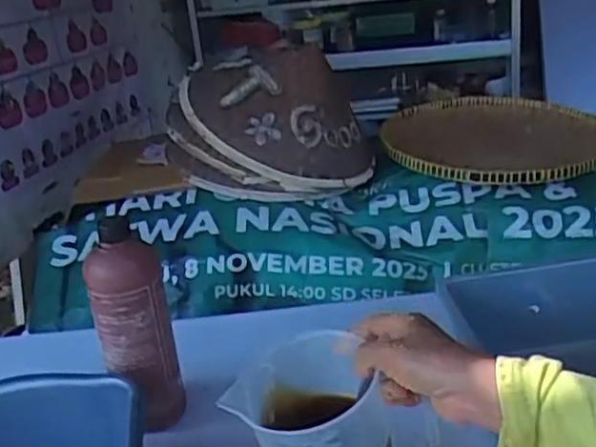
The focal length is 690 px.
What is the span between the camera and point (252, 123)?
1198mm

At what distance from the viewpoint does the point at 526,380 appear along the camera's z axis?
1.432ft

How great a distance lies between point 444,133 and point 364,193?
0.234 m

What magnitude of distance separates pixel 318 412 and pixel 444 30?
1904 mm

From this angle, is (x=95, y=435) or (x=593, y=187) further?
(x=593, y=187)

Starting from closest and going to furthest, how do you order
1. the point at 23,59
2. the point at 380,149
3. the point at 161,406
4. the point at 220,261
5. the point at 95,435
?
the point at 95,435 → the point at 161,406 → the point at 220,261 → the point at 380,149 → the point at 23,59

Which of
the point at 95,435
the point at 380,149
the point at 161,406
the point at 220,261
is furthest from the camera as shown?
the point at 380,149

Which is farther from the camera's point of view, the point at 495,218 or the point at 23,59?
the point at 23,59

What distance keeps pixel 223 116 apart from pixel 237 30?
4.214ft

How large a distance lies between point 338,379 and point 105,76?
5.290 feet

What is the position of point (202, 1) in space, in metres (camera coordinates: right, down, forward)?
(-0.338, -0.788, 2.439)

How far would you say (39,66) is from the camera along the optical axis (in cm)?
166.6

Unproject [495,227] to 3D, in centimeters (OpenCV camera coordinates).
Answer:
(34.0, 0.7, 119.6)

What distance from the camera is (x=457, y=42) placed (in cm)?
227.0

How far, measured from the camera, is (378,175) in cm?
134.2

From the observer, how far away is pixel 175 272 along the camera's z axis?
1.173 metres

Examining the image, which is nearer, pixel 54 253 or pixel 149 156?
pixel 54 253

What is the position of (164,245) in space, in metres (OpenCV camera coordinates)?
(-0.234, 0.038, 1.202)

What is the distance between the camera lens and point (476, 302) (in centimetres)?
77.5

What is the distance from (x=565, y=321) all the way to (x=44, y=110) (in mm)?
1328

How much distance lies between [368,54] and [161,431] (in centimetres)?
180.3

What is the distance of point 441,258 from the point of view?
1185 millimetres

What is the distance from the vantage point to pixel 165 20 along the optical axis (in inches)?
96.21
